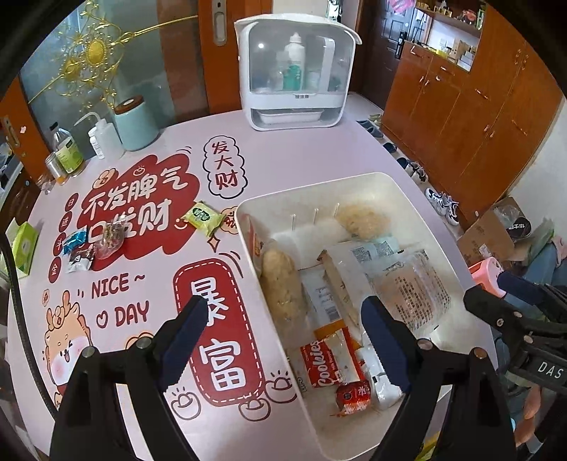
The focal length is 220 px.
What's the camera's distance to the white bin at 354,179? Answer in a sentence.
It's roughly 29.3 centimeters from the lens.

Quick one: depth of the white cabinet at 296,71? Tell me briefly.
38.0 centimeters or so.

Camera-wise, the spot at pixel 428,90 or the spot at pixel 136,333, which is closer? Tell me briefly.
The spot at pixel 136,333, it seems.

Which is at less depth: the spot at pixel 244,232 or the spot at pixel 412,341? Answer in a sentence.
The spot at pixel 412,341 is nearer.

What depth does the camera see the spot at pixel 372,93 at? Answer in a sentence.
The depth is 222.4 centimeters.

